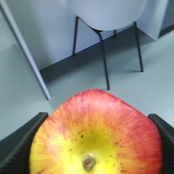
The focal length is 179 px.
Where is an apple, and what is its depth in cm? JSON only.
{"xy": [95, 134], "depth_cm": 9.2}
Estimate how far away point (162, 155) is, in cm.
9.0
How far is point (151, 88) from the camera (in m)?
1.437
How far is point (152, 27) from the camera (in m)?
1.757
